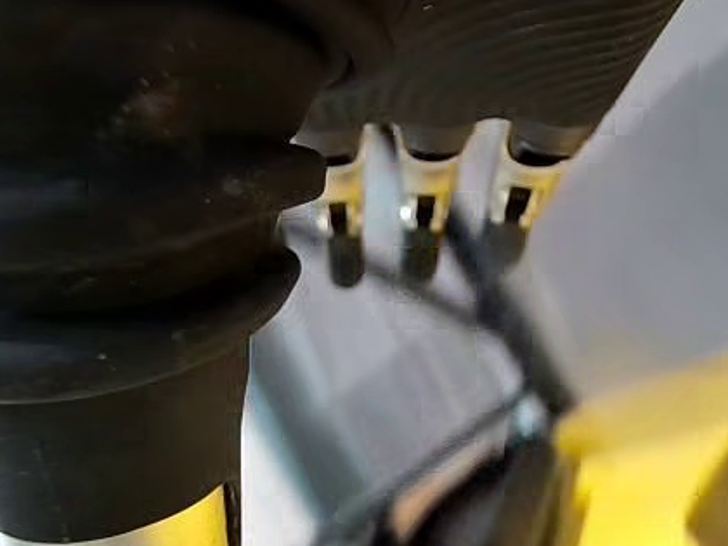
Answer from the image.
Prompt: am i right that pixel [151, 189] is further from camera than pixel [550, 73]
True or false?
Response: False

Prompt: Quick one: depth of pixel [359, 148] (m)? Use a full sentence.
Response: The camera is separated from pixel [359, 148] by 0.139 m.

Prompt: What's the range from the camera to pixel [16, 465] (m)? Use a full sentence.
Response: Pixel [16, 465] lies at roughly 0.062 m from the camera.

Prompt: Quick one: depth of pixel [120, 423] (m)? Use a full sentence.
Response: From where the picture was taken, pixel [120, 423] is about 0.064 m away.

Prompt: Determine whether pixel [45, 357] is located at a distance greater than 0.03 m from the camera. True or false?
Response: True

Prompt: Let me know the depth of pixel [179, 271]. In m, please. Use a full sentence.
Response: Pixel [179, 271] appears at a camera distance of 0.060 m.

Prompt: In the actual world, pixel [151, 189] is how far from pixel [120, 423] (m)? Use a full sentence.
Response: The distance from pixel [151, 189] to pixel [120, 423] is 0.031 m.

